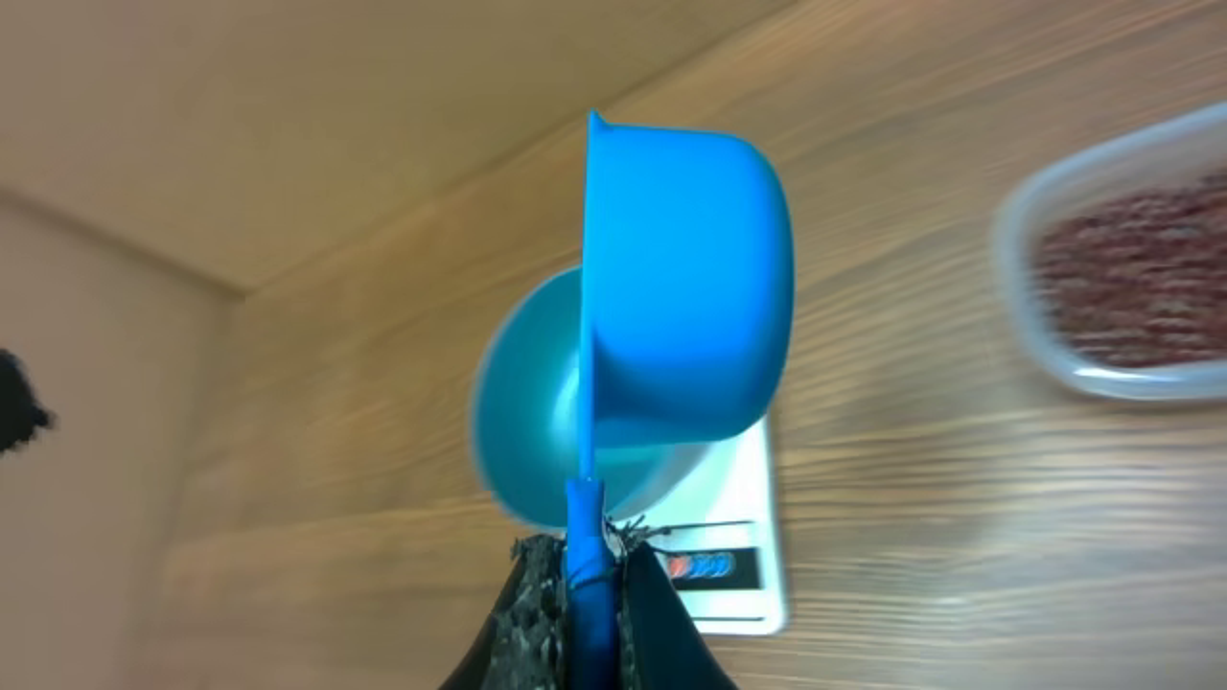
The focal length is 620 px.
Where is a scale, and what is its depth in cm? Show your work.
Pixel: (721, 562)
Edges: (652, 537), (778, 525)
Apparent size = √((778 - 652)² + (537 - 525)²) = 127 px
Actual size ≈ 8.2 cm
Depth = focal length · actual size / apparent size = 620 · 8.2 / 127 = 40.0 cm
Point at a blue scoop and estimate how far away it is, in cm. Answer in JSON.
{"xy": [687, 230], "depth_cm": 10.6}
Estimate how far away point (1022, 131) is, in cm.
37.8
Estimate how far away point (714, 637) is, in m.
0.380
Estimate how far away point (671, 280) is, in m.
0.103
